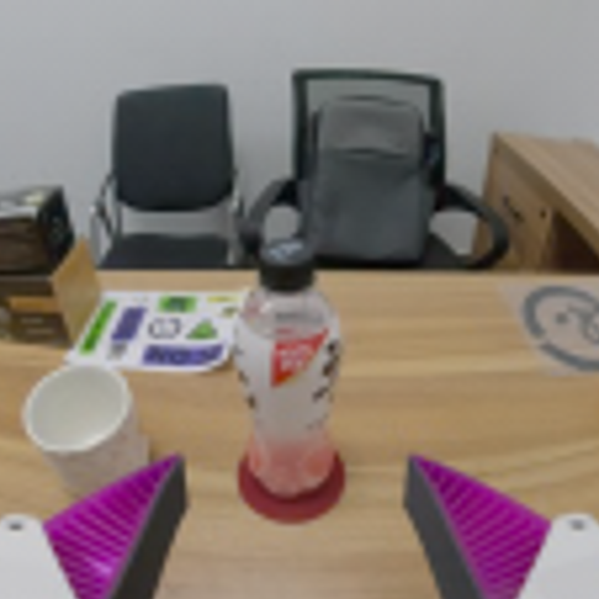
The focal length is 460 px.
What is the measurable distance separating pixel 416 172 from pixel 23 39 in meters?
1.481

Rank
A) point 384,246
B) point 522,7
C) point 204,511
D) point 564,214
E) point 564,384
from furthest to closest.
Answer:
point 522,7, point 384,246, point 564,214, point 564,384, point 204,511

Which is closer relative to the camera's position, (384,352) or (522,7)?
(384,352)

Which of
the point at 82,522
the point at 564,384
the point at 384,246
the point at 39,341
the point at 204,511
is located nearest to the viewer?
the point at 82,522

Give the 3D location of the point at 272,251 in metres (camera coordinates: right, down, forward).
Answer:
(-0.014, -0.025, 0.242)

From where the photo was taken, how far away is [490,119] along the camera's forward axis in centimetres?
151.6

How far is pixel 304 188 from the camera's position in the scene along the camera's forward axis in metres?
1.145

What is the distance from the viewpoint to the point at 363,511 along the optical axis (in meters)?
0.343

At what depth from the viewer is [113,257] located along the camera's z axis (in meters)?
1.341

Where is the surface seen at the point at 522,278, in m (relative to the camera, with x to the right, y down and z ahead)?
(0.317, -0.029, 0.608)

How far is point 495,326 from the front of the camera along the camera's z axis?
1.726 ft

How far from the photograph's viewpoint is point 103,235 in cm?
174.9

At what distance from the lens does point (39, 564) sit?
7.4cm

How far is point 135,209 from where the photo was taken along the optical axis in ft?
4.593

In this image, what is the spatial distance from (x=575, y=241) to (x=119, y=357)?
100.1cm

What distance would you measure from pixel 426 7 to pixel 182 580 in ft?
5.371

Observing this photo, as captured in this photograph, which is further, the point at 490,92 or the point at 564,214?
the point at 490,92

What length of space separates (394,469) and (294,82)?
109.3 cm

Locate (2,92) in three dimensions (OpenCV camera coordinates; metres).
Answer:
(-1.163, -0.803, 1.400)

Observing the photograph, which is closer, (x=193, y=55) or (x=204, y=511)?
(x=204, y=511)

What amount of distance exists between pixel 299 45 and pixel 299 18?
0.094 metres

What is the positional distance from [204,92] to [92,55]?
1.713 ft

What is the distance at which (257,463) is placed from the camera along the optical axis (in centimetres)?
33.2
